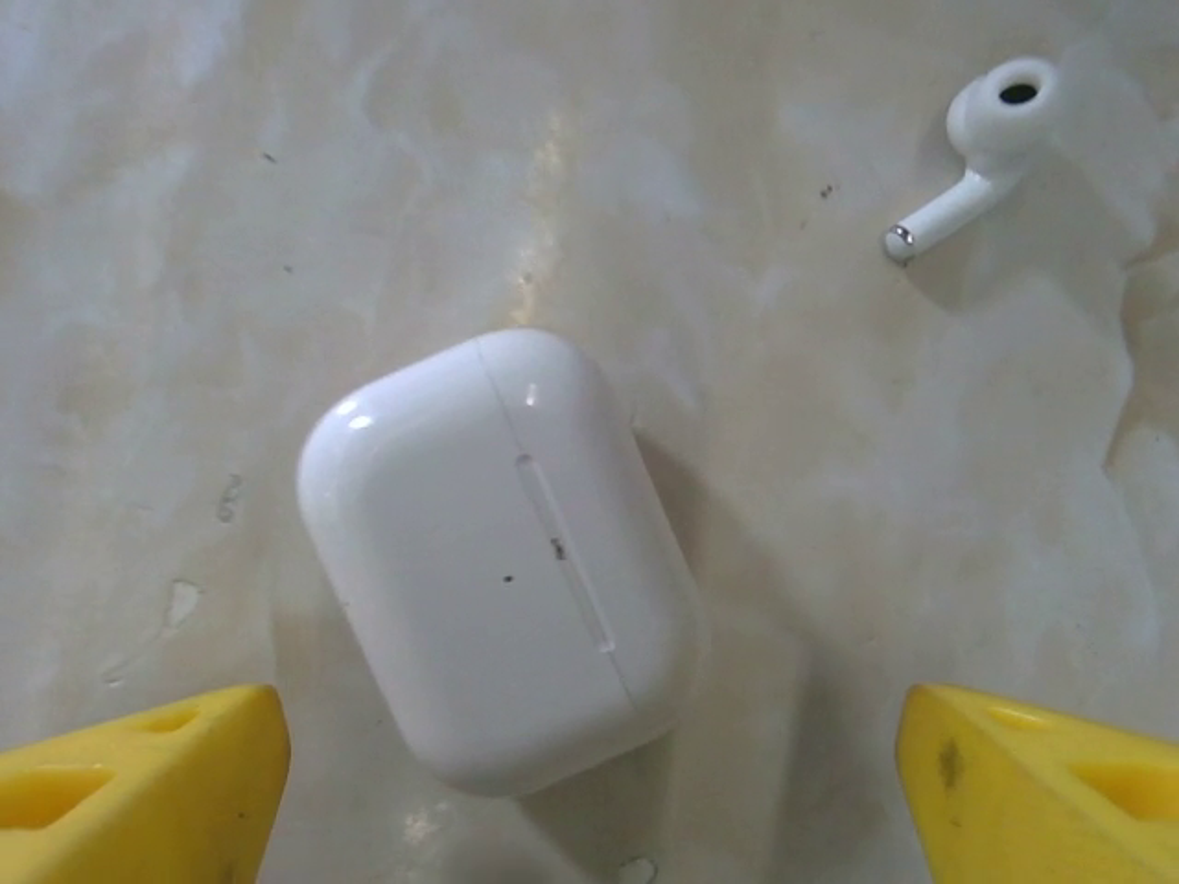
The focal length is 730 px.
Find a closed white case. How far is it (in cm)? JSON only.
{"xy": [500, 555], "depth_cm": 8.7}
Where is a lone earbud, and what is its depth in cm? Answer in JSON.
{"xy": [975, 155], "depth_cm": 11.5}
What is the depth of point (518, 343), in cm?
9.0
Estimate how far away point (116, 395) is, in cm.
10.3
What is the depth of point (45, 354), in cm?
10.2
